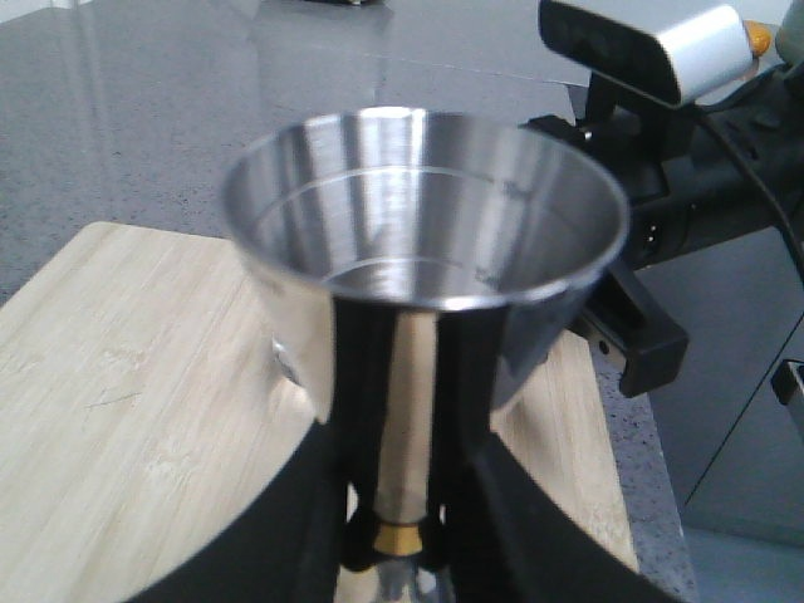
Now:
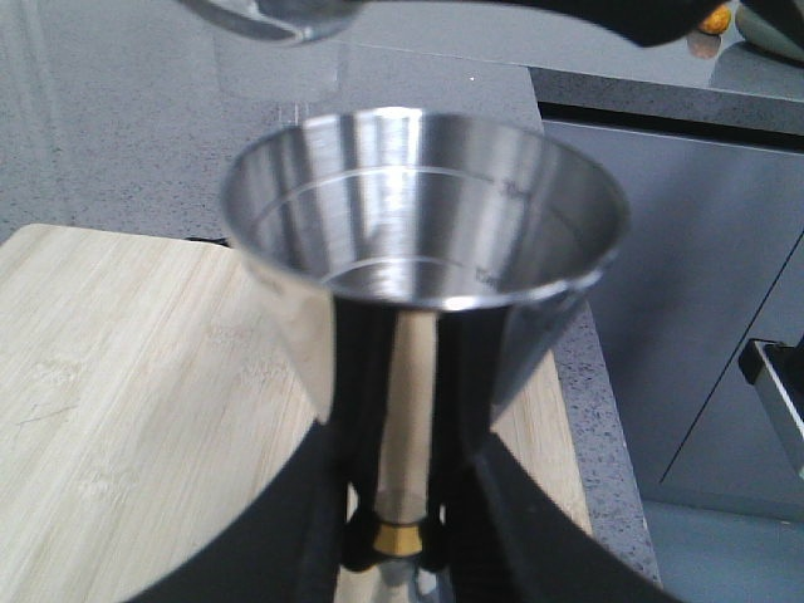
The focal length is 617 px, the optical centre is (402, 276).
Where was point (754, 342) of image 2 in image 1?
[788, 363]
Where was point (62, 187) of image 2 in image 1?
[122, 189]
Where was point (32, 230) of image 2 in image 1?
[96, 228]
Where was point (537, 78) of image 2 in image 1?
[574, 95]
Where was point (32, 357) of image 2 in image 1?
[100, 345]
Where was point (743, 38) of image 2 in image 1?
[782, 60]
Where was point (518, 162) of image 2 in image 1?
moved
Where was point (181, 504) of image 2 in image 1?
[240, 487]
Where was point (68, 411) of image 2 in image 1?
[134, 396]
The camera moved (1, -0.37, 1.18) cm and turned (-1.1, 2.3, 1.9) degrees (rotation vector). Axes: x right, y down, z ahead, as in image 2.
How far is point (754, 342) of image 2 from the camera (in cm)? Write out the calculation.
In image 1: (788, 363)
Lens distortion: small
Without the rotation = (788, 363) rotated by (1.1, -2.3, -1.9) degrees = (756, 337)
Disparity in y = 337 - 342 = -5 px, too small to triangulate
Depth by eye ~ 49.4 cm
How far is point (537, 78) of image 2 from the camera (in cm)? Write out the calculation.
In image 1: (574, 95)
Lens distortion: small
Without the rotation = (574, 95) rotated by (1.1, -2.3, -1.9) degrees = (542, 79)
Disparity in x = 542 - 537 = 5 px, too small to triangulate
Depth by eye ~ 71.9 cm
